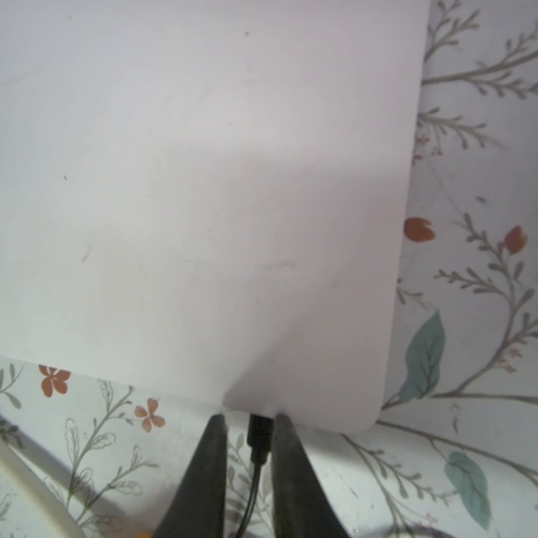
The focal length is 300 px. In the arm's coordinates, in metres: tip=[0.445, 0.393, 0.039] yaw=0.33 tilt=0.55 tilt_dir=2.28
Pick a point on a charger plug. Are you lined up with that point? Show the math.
Charger plug: at (260, 433)
Spot straight below the gripper: (254, 427)
Offset right in the picture ~ 0.002 m
Offset up in the picture ~ -0.002 m
Picture right, in the arm's axes = (cos(yaw), sin(yaw)) = (cos(0.33), sin(0.33)) = (0.946, 0.324)
Picture up, in the arm's axes = (-sin(yaw), cos(yaw)) = (-0.324, 0.946)
Move = offset right * picture right + offset up * picture up = 0.002 * (0.946, 0.324) + (-0.002) * (-0.324, 0.946) = (0.003, -0.001) m
New position = tip + move = (0.445, 0.393) + (0.003, -0.001) = (0.448, 0.392) m
Distance to move = sqrt(0.003**2 + (-0.001)**2) = 0.003 m
Lined up (within 0.02 m)? 0.003 < 0.02, so yes
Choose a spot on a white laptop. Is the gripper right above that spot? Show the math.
White laptop: at (125, 187)
Spot straight below the gripper: (254, 427)
Offset right in the picture ~ -0.041 m
Offset up in the picture ~ 0.073 m
Picture right, in the arm's axes = (cos(yaw), sin(yaw)) = (cos(0.33), sin(0.33)) = (0.946, 0.324)
Picture up, in the arm's axes = (-sin(yaw), cos(yaw)) = (-0.324, 0.946)
Move = offset right * picture right + offset up * picture up = -0.041 * (0.946, 0.324) + 0.073 * (-0.324, 0.946) = (-0.062, 0.056) m
New position = tip + move = (0.445, 0.393) + (-0.062, 0.056) = (0.383, 0.449) m
Distance to move = sqrt((-0.062)**2 + 0.056**2) = 0.084 m
Lined up (within 0.02 m)? 0.084 >= 0.02, so no
